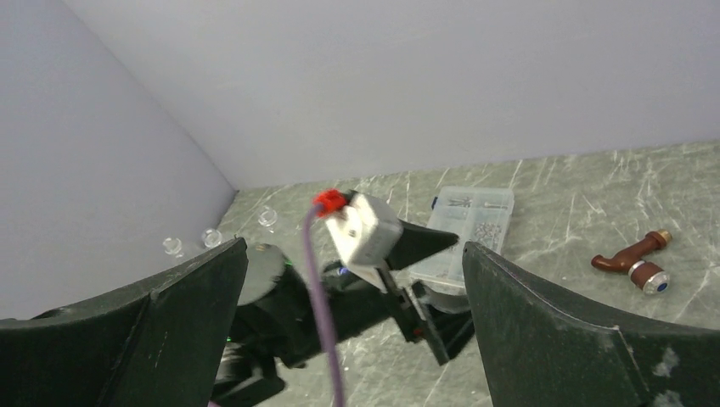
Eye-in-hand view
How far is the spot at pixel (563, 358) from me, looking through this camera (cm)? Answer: About 7.2 centimetres
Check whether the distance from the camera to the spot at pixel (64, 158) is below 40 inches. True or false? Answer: True
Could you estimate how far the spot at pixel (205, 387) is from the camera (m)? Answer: About 0.115 metres
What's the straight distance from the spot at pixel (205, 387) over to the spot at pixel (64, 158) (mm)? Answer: About 842 millimetres
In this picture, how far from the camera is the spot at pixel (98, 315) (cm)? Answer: About 7.2 centimetres
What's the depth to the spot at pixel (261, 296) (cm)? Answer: About 25.7 centimetres
